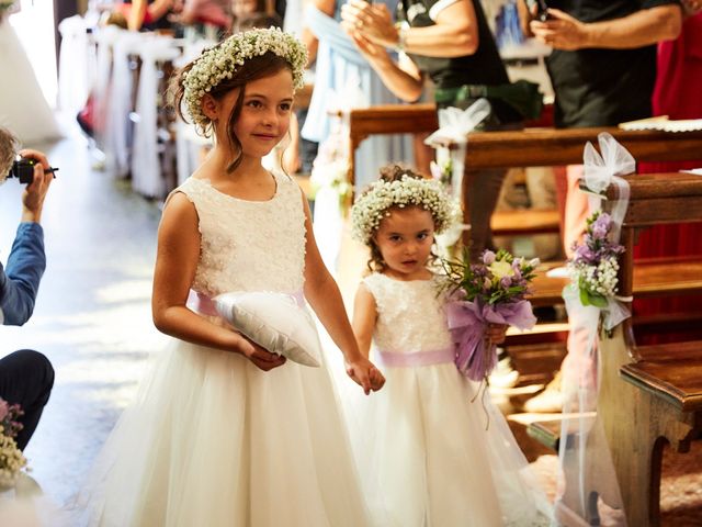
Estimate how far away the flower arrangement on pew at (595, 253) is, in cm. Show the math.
Edge pixels: (601, 210), (589, 305)
True size ≈ 28.4 cm
Size in pixels = sqrt((601 - 589)^2 + (305 - 210)^2) = 96 px
Focal length ≈ 1110 px
Depth = focal length * true size / size in pixels = 1110 * 28.4 / 96 = 328.4 cm
